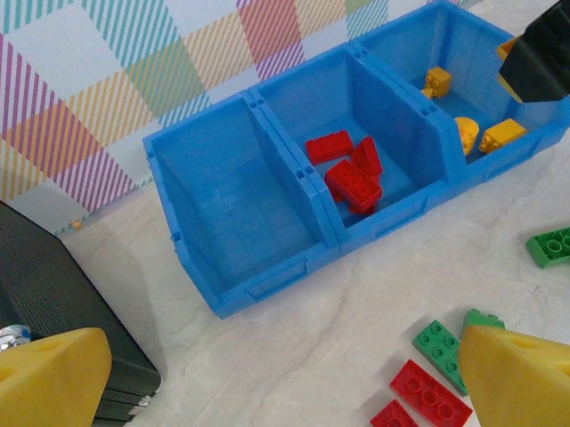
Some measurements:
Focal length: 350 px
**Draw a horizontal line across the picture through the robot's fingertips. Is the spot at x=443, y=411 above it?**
No

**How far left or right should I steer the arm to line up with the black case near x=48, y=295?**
Left: 20.6cm

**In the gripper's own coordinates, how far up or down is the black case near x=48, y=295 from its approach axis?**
Down: 12.7cm

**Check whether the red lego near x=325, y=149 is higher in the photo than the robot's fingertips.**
Yes

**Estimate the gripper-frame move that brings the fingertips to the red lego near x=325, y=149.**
Right: 6.5cm, down: 6.2cm, forward: 41.9cm

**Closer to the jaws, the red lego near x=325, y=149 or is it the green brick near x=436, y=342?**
The green brick

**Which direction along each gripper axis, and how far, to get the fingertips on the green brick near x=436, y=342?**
Right: 15.3cm, down: 19.0cm, forward: 18.2cm

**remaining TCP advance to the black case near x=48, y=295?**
17.7cm

